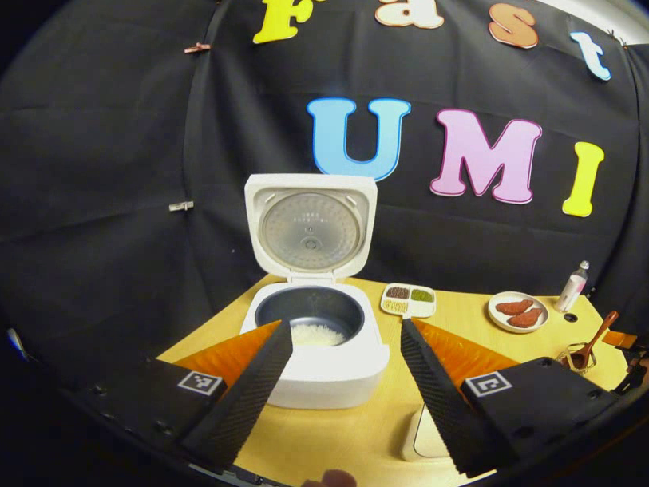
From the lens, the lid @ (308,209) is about 46.5 cm away.
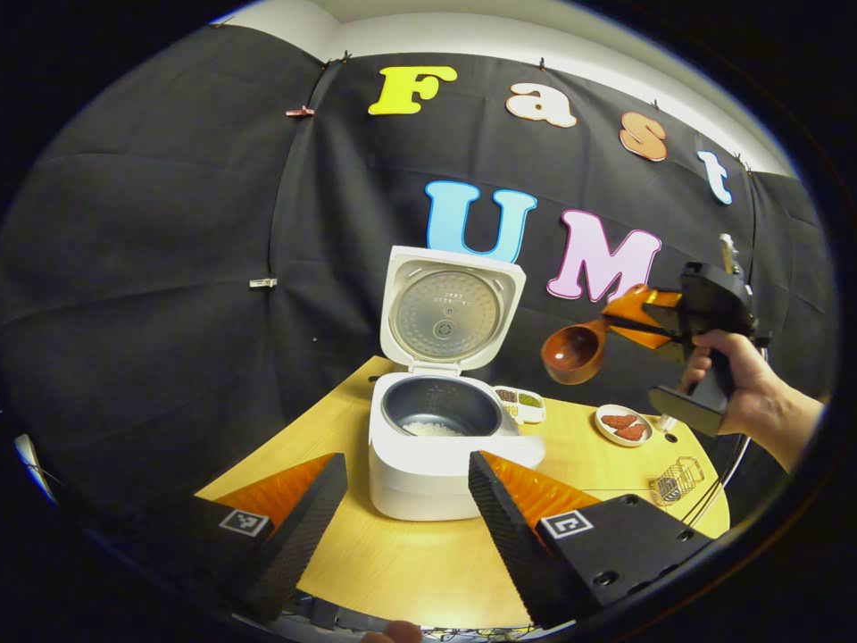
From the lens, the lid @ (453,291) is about 48.1 cm away.
